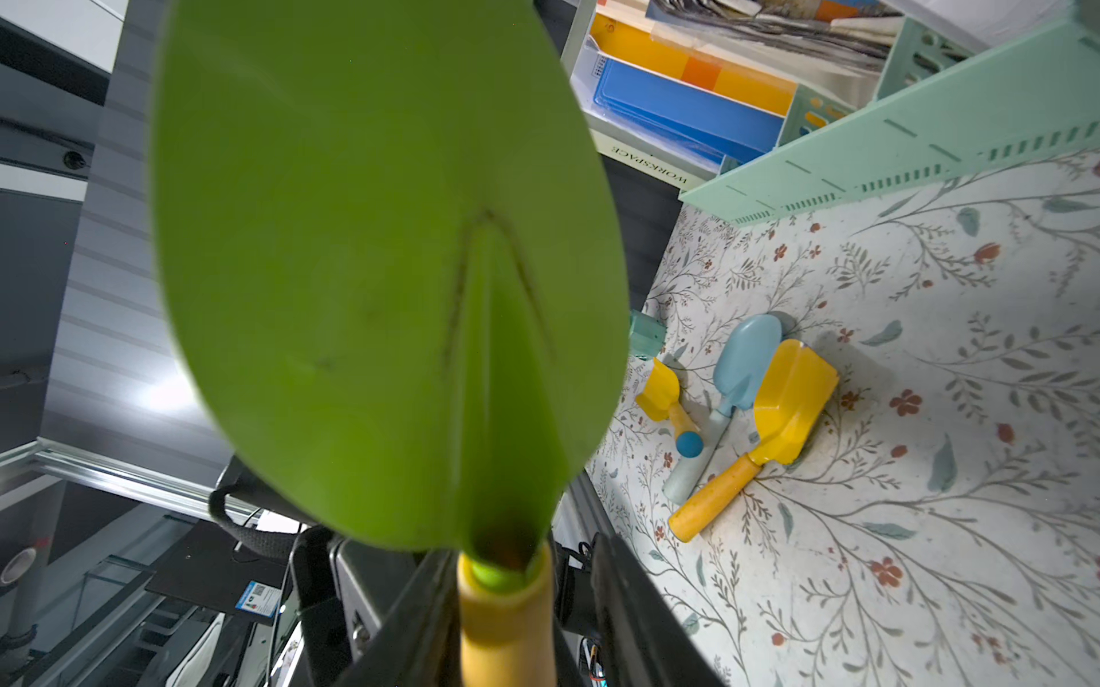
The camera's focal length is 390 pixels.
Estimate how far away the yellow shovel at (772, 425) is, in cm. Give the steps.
Actual span ~ 16.0 cm
Edge pixels: (713, 518), (817, 355)
Apparent span = sqrt((817 - 713)**2 + (518 - 355)**2) = 193 px
Distance from the camera = focal length * actual span / apparent span = 390 * 16.0 / 193 = 32.3 cm
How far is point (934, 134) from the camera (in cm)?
23.6
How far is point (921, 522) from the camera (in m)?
0.217
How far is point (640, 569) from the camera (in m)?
0.081
